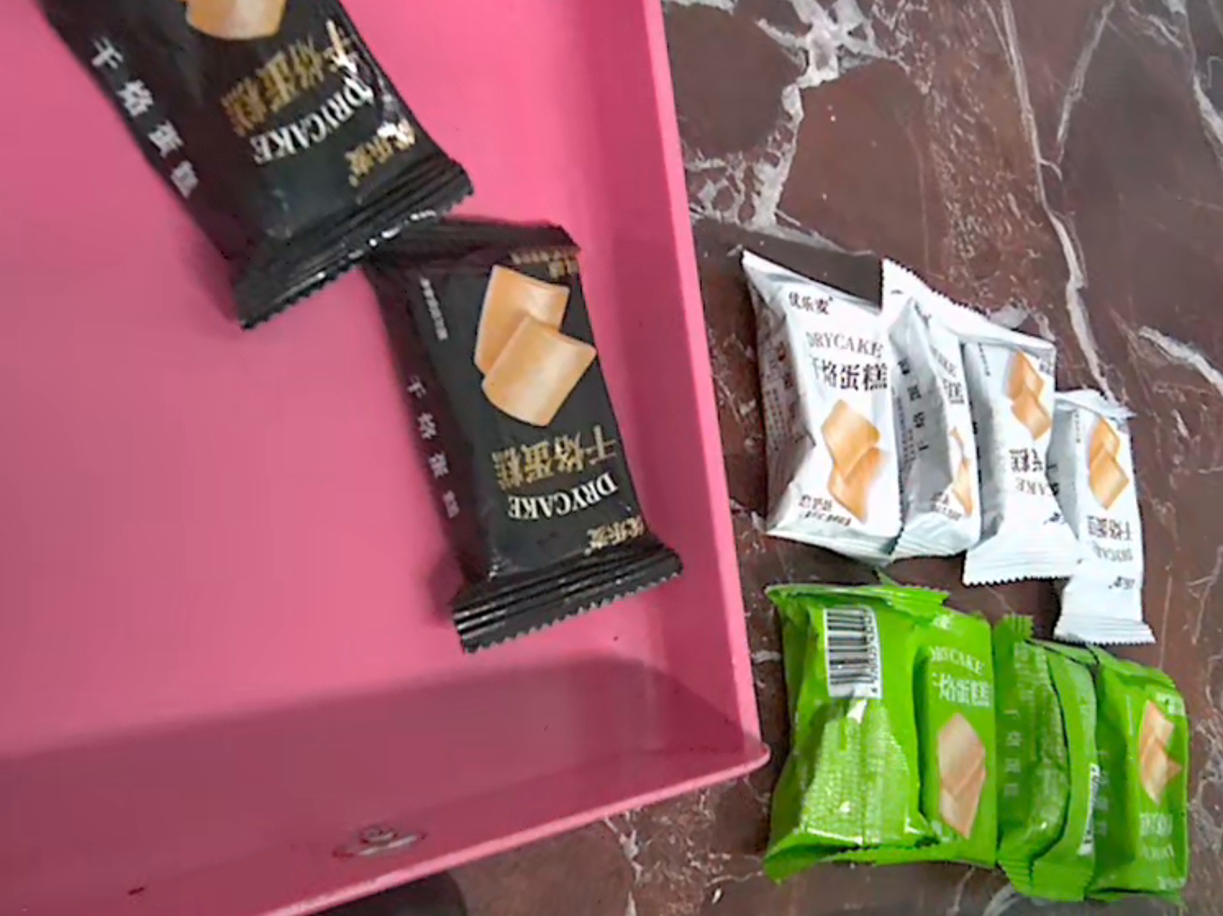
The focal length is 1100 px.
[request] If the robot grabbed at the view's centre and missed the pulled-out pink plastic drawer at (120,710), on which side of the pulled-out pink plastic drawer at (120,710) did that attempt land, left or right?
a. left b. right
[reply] b
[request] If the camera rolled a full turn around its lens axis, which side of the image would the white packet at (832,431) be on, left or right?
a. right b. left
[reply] a
